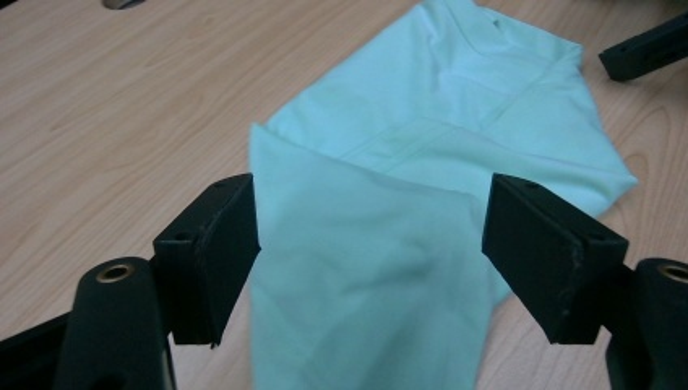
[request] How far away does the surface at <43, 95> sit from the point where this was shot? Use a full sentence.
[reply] The distance from the camera to the surface at <43, 95> is 25.2 cm.
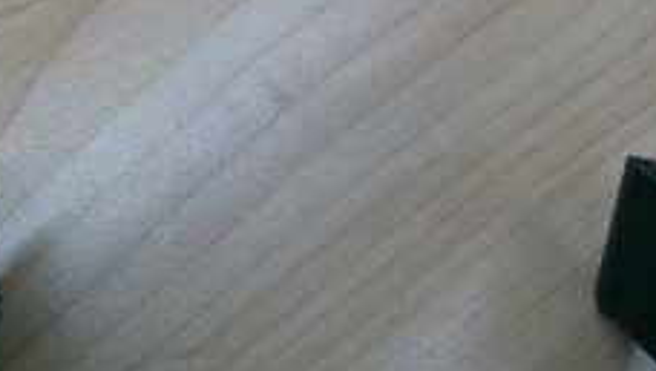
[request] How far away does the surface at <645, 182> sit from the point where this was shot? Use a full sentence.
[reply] The distance from the camera to the surface at <645, 182> is 8.0 cm.
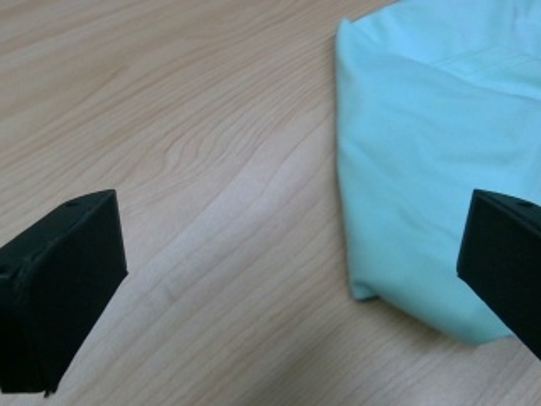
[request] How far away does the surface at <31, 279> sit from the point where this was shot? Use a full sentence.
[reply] The distance from the camera to the surface at <31, 279> is 5.7 cm.
